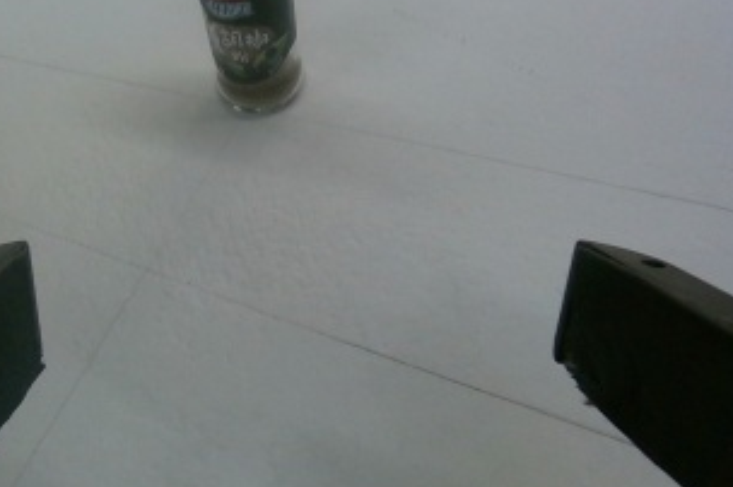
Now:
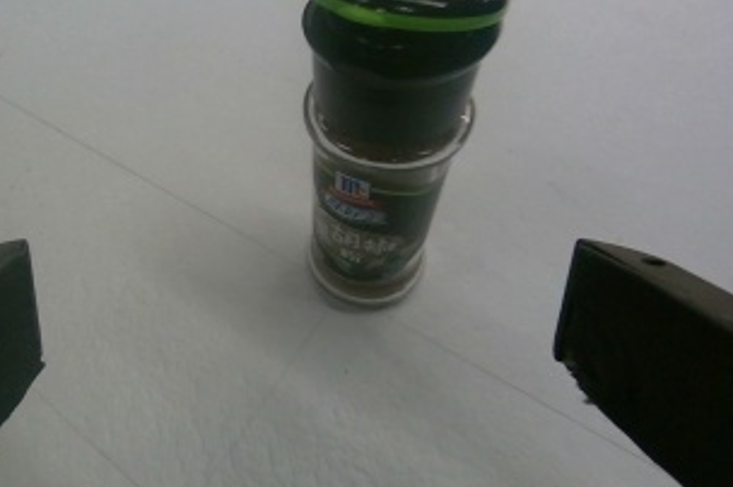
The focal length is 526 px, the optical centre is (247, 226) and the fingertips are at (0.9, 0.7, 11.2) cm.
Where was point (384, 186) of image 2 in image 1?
out of view
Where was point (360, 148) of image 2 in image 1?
out of view
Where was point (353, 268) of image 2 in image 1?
[245, 70]
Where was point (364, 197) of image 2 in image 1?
out of view
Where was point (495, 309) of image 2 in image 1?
[362, 94]
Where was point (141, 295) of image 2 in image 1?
[93, 146]
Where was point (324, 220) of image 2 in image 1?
[215, 33]
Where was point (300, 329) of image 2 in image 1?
[219, 137]
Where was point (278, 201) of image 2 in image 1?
[187, 60]
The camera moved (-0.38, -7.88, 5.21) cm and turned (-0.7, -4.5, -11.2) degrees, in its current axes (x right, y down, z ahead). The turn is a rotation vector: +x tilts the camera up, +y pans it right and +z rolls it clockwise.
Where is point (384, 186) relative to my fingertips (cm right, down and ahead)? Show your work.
Match in image 1: out of view, so can't triangulate
Depth ≈ 13.0 cm
Right of the camera = (x - centre x) * depth / focal length = (384 - 247) * 13.0 / 526 = 3.4 cm
Down from the camera = (y - centre y) * depth / focal length = (186 - 226) * 13.0 / 526 = -1.0 cm
From the fingertips = (right, down, depth) - fingertips = (3.4, -1.0, 13.0) - (0.9, 0.7, 11.2) = (2.5, -1.7, 1.8) cm
Would closing now pinch that exact spot? no
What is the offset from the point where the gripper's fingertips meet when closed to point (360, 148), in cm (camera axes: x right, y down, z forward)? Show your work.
Match in image 1: out of view, so can't triangulate
Depth ≈ 12.6 cm
Right of the camera = (x - centre x) * depth / focal length = (360 - 247) * 12.6 / 526 = 2.7 cm
Down from the camera = (y - centre y) * depth / focal length = (148 - 226) * 12.6 / 526 = -1.9 cm
From the fingertips = (right, down, depth) - fingertips = (2.7, -1.9, 12.6) - (0.9, 0.7, 11.2) = (1.8, -2.6, 1.4) cm
Would closing now pinch that exact spot? no
